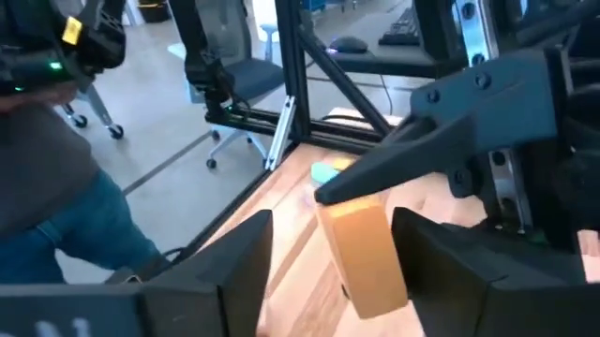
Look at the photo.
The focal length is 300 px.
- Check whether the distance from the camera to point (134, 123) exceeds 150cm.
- Yes.
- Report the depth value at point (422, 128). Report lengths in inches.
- 4.8in.
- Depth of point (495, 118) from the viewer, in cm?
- Its depth is about 9.8cm.
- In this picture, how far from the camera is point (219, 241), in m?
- Its depth is about 0.078m.
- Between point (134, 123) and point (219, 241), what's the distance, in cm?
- About 310.0cm, straight-line.
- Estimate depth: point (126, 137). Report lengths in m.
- Approximately 2.549m.
